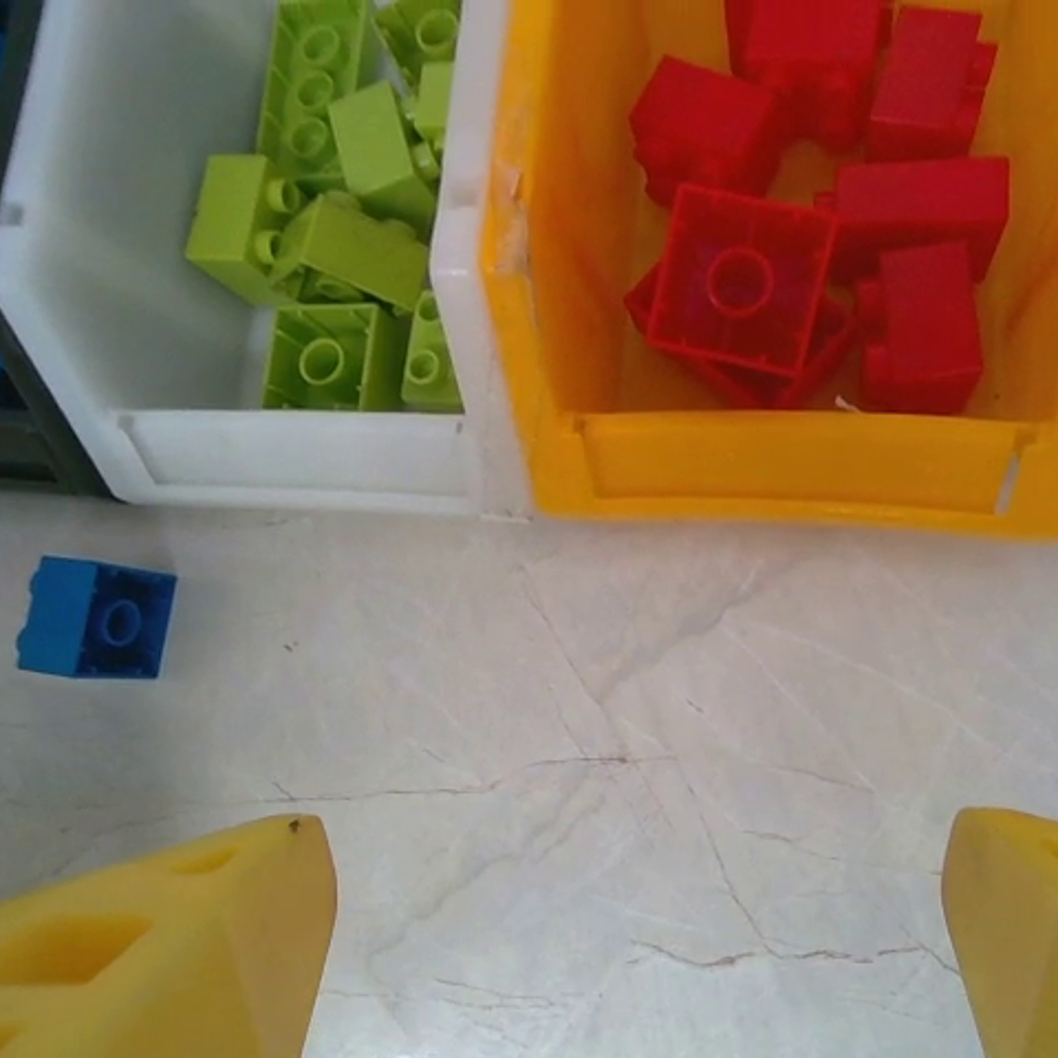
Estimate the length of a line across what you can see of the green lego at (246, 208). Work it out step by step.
Physical size ~ 3.8 cm
Edge pixels: (238, 294), (252, 156)
Apparent size = sqrt((252 - 238)**2 + (294 - 156)**2) = 139 px
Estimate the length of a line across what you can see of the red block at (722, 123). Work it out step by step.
Physical size ~ 3.6 cm
Edge pixels: (635, 136), (779, 116)
Apparent size = sqrt((779 - 635)**2 + (136 - 116)**2) = 145 px
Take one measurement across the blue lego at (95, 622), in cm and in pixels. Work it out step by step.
Physical size ~ 3.1 cm
Edge pixels: (86, 677), (105, 564)
Apparent size = sqrt((105 - 86)**2 + (677 - 564)**2) = 115 px
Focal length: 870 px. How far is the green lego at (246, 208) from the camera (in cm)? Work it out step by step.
Depth = focal length * physical size / apparent size = 870 * 3.8 / 139 = 23.8 cm
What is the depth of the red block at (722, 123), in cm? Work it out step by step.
Depth = focal length * physical size / apparent size = 870 * 3.6 / 145 = 21.6 cm
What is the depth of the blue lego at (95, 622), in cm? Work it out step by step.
Depth = focal length * physical size / apparent size = 870 * 3.1 / 115 = 23.5 cm
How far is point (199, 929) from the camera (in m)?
0.067
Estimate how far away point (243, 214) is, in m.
0.238
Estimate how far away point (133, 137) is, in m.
0.221
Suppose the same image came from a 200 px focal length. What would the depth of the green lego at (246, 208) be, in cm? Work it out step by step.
Depth = focal length * physical size / apparent size = 200 * 3.8 / 139 = 5.5 cm
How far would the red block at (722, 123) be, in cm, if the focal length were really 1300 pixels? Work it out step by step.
Depth = focal length * physical size / apparent size = 1300 * 3.6 / 145 = 32.3 cm
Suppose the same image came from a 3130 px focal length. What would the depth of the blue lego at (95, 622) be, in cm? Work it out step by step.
Depth = focal length * physical size / apparent size = 3130 * 3.1 / 115 = 84.4 cm
